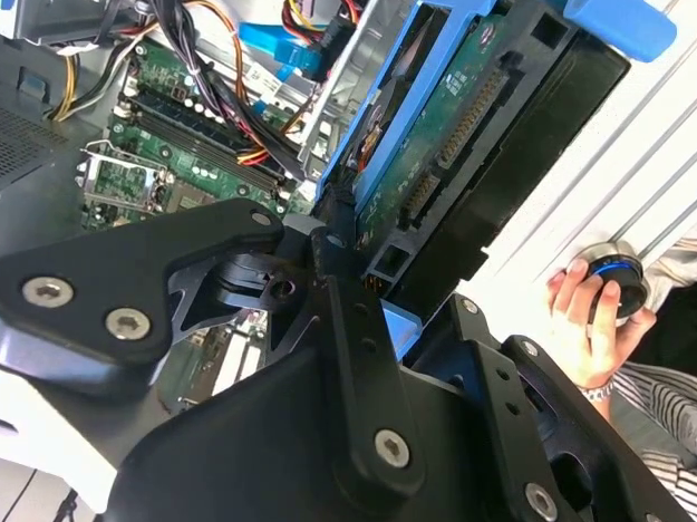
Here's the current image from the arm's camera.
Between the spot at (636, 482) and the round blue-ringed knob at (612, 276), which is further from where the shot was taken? The round blue-ringed knob at (612, 276) is farther.
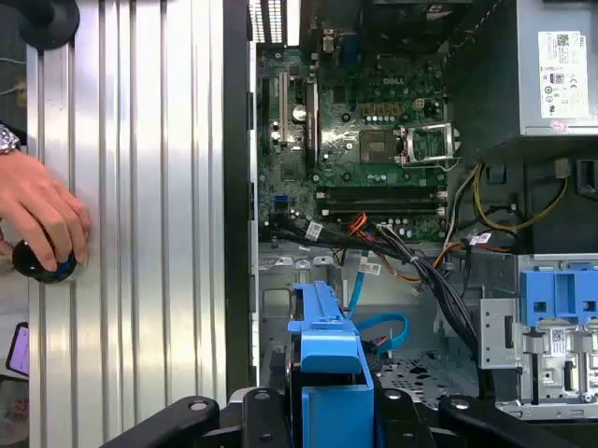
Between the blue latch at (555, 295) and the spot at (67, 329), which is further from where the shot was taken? The spot at (67, 329) is farther.
